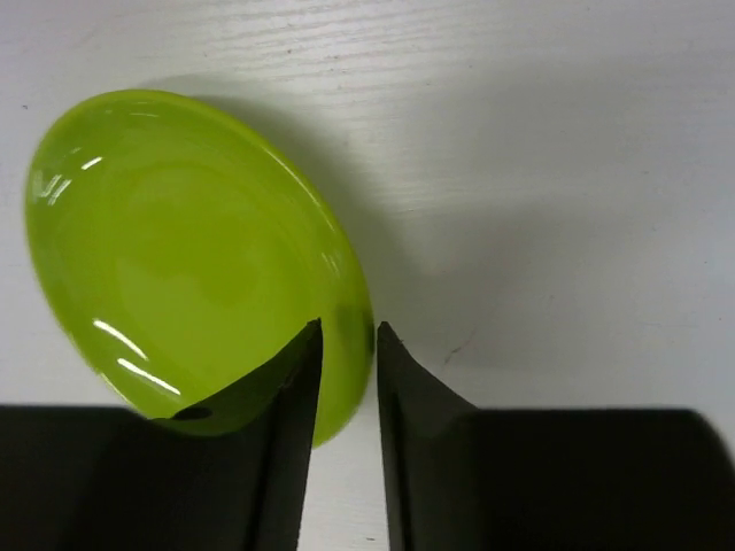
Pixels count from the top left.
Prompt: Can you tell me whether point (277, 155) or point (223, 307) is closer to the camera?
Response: Point (277, 155) is closer.

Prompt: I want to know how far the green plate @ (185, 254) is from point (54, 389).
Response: Approximately 12.9 centimetres.

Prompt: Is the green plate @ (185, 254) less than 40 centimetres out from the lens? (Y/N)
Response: Y.

